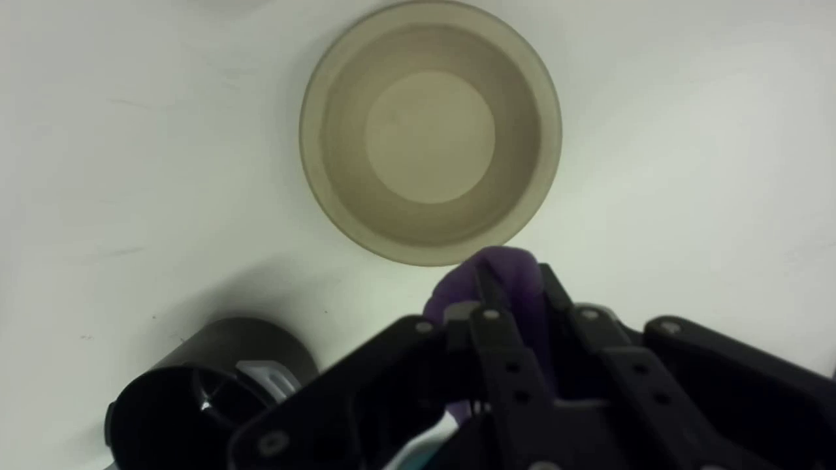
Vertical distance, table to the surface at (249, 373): 8.3 cm
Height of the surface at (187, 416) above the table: 3.0 cm
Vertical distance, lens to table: 33.0 cm
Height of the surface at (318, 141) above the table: 3.7 cm
